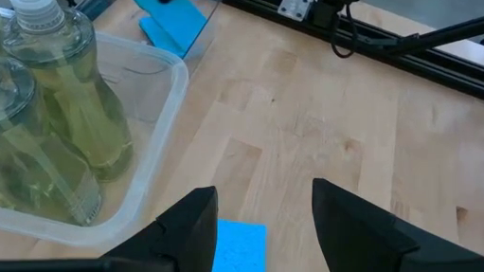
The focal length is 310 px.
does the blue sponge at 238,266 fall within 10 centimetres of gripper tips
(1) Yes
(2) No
(2)
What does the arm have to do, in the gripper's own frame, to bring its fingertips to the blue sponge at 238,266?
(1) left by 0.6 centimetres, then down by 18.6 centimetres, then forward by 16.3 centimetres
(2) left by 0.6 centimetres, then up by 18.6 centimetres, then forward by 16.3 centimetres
(1)
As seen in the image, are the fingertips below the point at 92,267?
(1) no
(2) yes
(1)
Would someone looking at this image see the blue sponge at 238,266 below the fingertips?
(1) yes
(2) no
(1)
